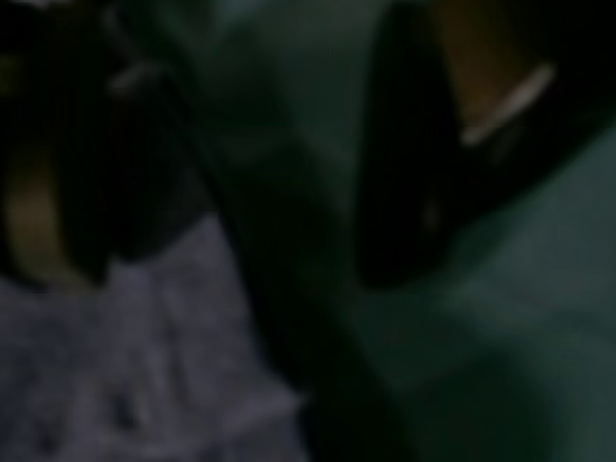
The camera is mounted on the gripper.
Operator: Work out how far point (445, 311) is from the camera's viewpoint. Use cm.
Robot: 11.8 cm.
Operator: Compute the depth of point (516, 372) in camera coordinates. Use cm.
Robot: 11.4 cm.
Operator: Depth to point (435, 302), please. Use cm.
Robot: 11.9 cm.
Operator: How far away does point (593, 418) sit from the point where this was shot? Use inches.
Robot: 4.3 in.
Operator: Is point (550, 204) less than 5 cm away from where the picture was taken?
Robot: No.
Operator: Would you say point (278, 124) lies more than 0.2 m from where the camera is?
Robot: No.
